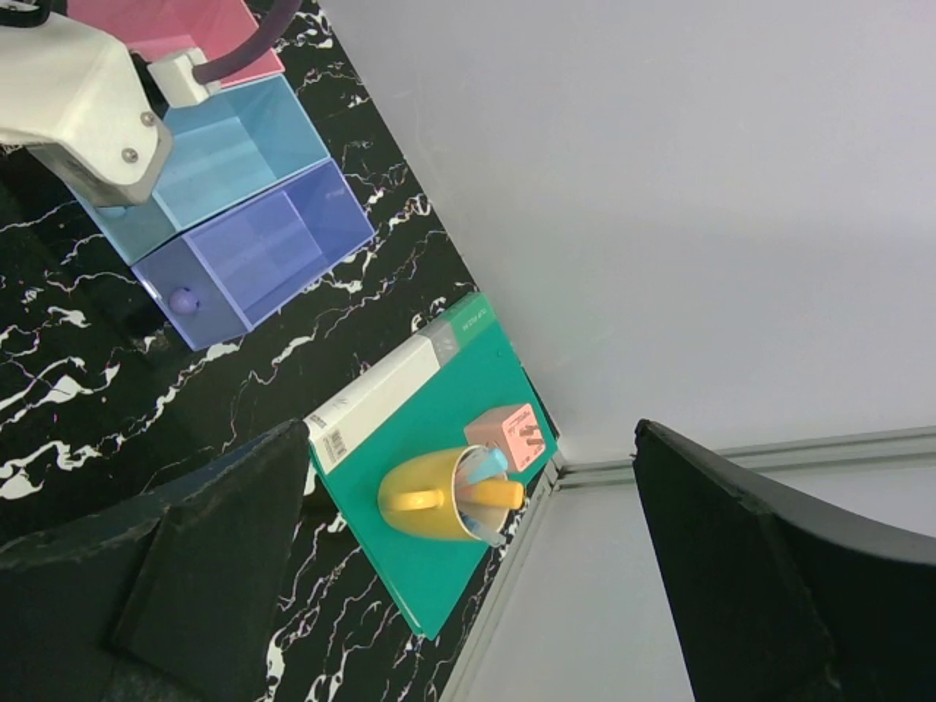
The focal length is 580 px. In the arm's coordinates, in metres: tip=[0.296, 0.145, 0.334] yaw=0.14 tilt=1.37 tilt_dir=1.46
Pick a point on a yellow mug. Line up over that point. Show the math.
Yellow mug: at (433, 495)
Spot straight below the gripper: (54, 518)
Offset right in the picture ≈ 0.231 m
Offset up in the picture ≈ 0.031 m
Picture right, in the arm's axes = (cos(yaw), sin(yaw)) = (cos(0.14), sin(0.14)) = (0.990, 0.140)
Picture up, in the arm's axes = (-sin(yaw), cos(yaw)) = (-0.140, 0.990)
Move = offset right × picture right + offset up × picture up = 0.231 × (0.990, 0.140) + 0.031 × (-0.140, 0.990) = (0.224, 0.063) m
New position = tip + move = (0.296, 0.145) + (0.224, 0.063) = (0.520, 0.208) m
Length of the move = √(0.224² + 0.063²) = 0.233 m
Lined up before moving (within 0.02 m)? 0.233 ≥ 0.02, so no
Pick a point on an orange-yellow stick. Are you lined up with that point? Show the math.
Orange-yellow stick: at (500, 495)
Spot straight below the gripper: (54, 518)
Offset right in the picture ≈ 0.301 m
Offset up in the picture ≈ 0.038 m
Picture right, in the arm's axes = (cos(yaw), sin(yaw)) = (cos(0.14), sin(0.14)) = (0.990, 0.140)
Picture up, in the arm's axes = (-sin(yaw), cos(yaw)) = (-0.140, 0.990)
Move = offset right × picture right + offset up × picture up = 0.301 × (0.990, 0.140) + 0.038 × (-0.140, 0.990) = (0.293, 0.080) m
New position = tip + move = (0.296, 0.145) + (0.293, 0.080) = (0.589, 0.225) m
Length of the move = √(0.293² + 0.080²) = 0.304 m
Lined up (within 0.02 m)? 0.304 ≥ 0.02, so no
